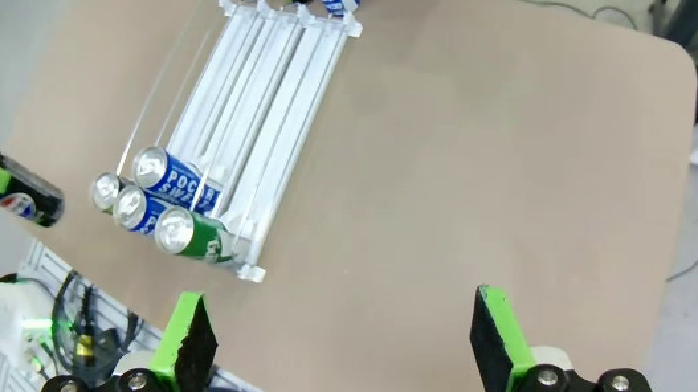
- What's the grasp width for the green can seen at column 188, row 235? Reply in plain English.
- A gripper closing on the green can seen at column 188, row 235 needs an opening of about 1.8 inches.
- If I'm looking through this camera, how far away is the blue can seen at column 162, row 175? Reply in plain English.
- The distance between the lens and the blue can seen at column 162, row 175 is 20.4 inches.
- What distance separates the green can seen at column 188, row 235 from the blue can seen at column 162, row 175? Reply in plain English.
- The Euclidean distance from the green can seen at column 188, row 235 to the blue can seen at column 162, row 175 measures 3.3 inches.
